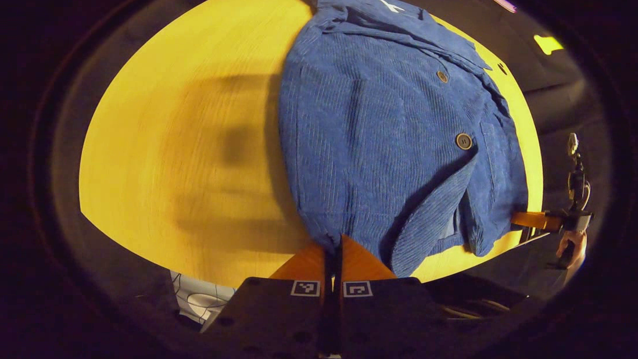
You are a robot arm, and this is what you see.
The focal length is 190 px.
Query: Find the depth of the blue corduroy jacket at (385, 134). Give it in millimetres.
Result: 154
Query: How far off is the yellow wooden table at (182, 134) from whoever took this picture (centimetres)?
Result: 14.1
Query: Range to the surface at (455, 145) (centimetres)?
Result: 16.2
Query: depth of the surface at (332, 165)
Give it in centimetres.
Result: 14.1
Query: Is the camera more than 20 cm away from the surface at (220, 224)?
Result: No.
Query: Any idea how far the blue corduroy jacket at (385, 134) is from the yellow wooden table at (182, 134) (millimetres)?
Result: 195
